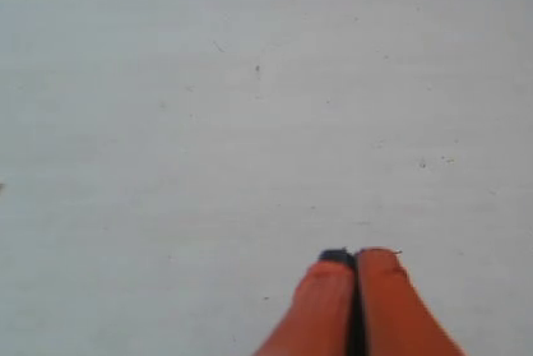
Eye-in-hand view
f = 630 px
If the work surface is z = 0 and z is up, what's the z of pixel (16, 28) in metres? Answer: 0.000
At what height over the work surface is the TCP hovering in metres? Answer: 0.174
